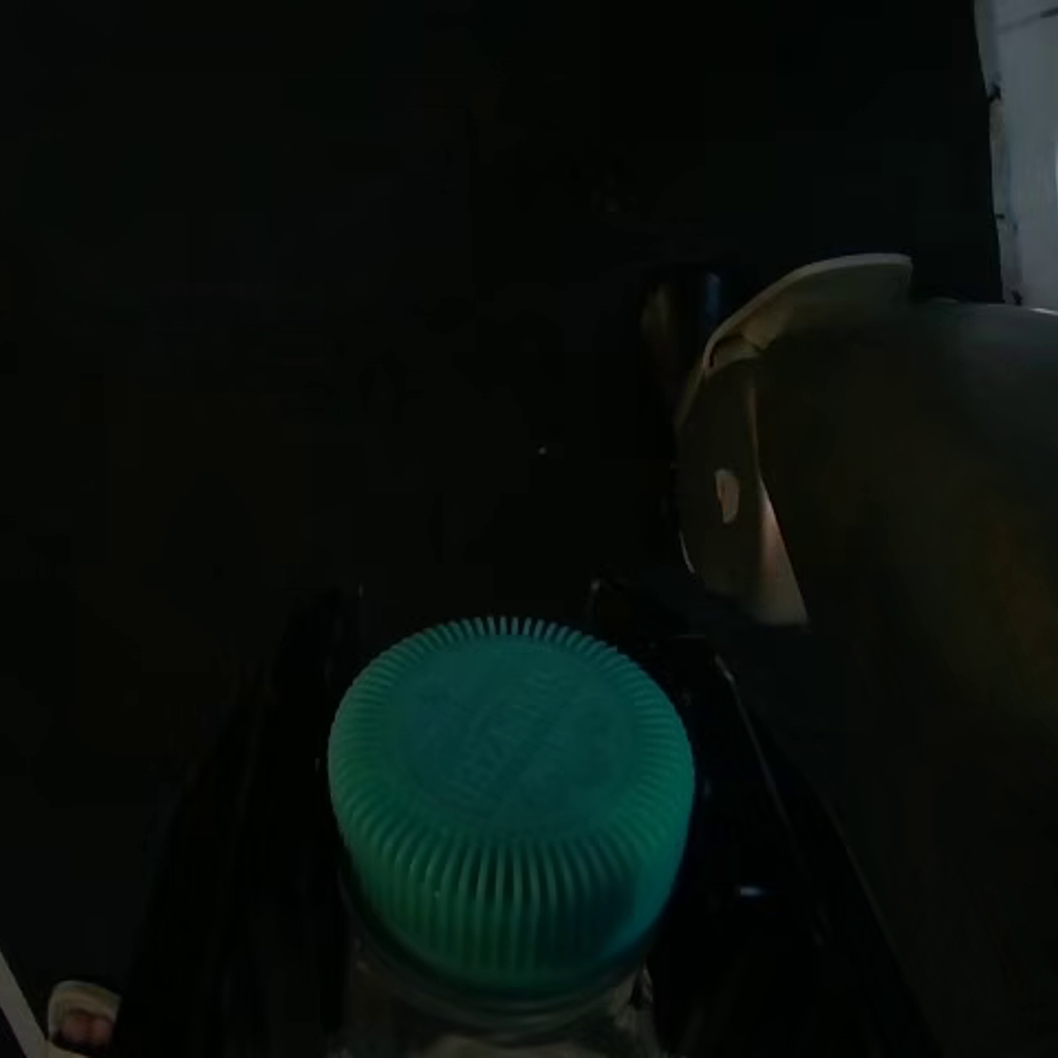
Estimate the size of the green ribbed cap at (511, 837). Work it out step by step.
Physical size: about 3.0 cm
Opposite edges: (511, 620), (511, 992)
Apparent size = 992 - 620 = 372 px
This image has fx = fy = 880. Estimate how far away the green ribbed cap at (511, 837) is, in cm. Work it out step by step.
Distance from the camera = focal length * physical size / apparent size = 880 * 3.0 / 372 = 7.1 cm
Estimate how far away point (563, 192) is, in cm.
57.3
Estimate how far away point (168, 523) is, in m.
0.66
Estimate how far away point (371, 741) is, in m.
0.07
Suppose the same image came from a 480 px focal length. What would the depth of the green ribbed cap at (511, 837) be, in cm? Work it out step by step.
Distance from the camera = focal length * physical size / apparent size = 480 * 3.0 / 372 = 3.9 cm
